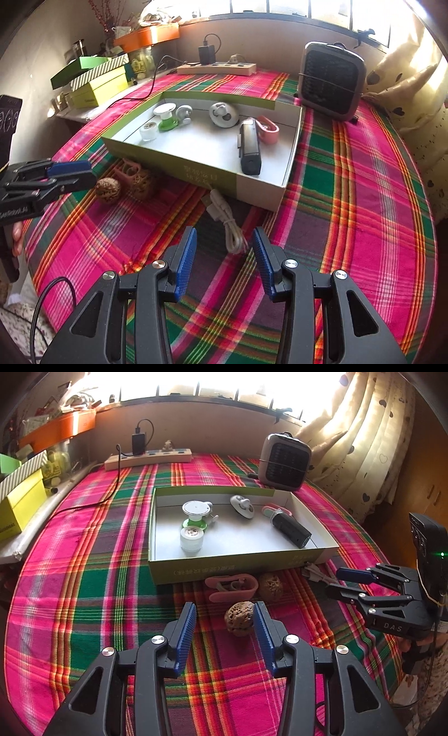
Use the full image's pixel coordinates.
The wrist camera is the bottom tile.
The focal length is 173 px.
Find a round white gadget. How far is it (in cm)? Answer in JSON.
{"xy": [242, 506], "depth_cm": 24.6}
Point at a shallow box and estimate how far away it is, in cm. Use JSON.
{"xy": [224, 568], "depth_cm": 16.6}
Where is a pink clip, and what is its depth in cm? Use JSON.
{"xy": [268, 511], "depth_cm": 26.8}
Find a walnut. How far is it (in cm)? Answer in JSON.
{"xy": [239, 621], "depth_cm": 12.8}
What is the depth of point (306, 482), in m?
0.50
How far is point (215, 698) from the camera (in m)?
0.10
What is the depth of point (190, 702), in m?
0.10
